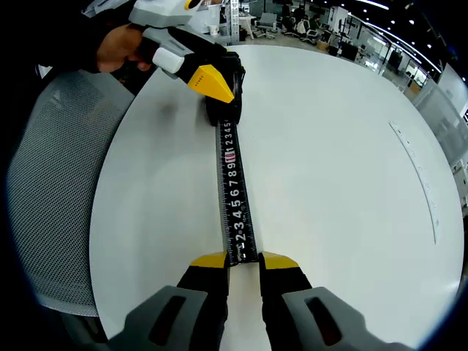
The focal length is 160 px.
(1) Check whether the tape measure at 236,219 measures more than 5 cm from side to side. Answer in JSON.
Solution: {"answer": false}
(2) Distance of the tape measure at 236,219 from the lens, in centimeters? Answer in JSON.
Solution: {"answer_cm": 12.7}
